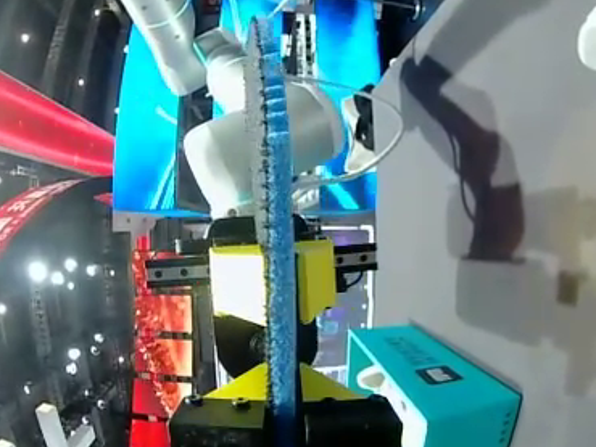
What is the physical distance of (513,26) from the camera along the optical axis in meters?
0.321

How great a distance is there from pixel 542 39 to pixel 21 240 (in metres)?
5.033

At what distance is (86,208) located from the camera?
477.6 cm

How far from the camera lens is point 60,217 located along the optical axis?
420.0 cm

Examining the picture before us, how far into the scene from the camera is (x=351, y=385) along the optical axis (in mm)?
635

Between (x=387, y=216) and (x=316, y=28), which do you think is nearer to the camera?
(x=387, y=216)

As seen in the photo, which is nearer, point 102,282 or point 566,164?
point 566,164

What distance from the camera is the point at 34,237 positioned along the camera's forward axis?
3.664 metres

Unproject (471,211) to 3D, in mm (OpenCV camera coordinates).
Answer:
(262, -21, 470)

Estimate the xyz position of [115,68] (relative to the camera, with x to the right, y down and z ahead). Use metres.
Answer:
(-3.335, -2.889, 5.140)

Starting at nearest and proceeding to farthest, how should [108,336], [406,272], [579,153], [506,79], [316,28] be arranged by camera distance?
[579,153] → [506,79] → [406,272] → [316,28] → [108,336]

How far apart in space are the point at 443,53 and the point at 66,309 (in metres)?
5.538

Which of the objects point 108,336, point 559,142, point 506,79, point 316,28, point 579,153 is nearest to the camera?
point 579,153

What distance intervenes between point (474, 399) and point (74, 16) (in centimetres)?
628.9

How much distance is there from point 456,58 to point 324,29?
2.121 m

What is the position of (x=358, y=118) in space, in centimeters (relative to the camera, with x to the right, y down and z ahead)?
(30.8, -54.5, 168.0)

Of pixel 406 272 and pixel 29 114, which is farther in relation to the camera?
pixel 29 114

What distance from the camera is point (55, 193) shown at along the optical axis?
12.832ft

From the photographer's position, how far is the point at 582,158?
0.247 m

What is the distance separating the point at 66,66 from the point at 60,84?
335 mm

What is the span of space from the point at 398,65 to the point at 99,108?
5702 mm

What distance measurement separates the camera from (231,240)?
203mm

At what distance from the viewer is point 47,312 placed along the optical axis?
3.813 m
